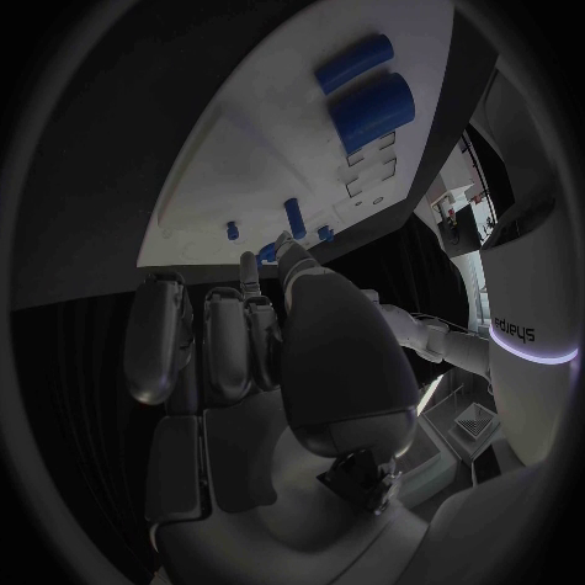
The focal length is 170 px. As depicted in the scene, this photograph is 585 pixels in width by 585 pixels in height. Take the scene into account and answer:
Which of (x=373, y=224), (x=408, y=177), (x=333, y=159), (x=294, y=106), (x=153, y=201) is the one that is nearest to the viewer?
(x=294, y=106)

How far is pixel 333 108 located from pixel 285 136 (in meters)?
0.04

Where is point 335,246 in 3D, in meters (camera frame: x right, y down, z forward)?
(0.154, -0.130, 0.575)

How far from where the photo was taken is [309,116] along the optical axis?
98mm

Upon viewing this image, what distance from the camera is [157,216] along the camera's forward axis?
12.6 centimetres

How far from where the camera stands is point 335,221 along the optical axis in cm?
32.3

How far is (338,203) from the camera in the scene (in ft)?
0.83

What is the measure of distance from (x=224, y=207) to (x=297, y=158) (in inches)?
3.14

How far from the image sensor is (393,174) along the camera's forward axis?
0.17 metres

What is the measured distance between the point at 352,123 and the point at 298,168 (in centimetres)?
7.6

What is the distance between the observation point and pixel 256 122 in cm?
8.9

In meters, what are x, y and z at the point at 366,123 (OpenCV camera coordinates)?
(0.050, -0.090, 0.082)

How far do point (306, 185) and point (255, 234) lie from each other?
0.12 meters

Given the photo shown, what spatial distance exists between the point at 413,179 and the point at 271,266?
40.9 centimetres

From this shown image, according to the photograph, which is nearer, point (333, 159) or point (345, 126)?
point (345, 126)

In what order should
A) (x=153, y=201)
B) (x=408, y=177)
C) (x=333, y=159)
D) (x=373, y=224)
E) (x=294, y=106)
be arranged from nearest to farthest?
(x=294, y=106)
(x=153, y=201)
(x=333, y=159)
(x=408, y=177)
(x=373, y=224)

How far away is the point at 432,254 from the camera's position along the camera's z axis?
1255mm

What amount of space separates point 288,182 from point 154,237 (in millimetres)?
161

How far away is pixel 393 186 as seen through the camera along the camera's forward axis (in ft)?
0.81

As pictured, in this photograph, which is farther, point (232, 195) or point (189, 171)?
point (232, 195)

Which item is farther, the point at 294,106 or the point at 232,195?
the point at 232,195

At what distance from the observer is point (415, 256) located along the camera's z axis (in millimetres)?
1269

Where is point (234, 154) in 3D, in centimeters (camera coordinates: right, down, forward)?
(-4.0, -7.7, 9.6)
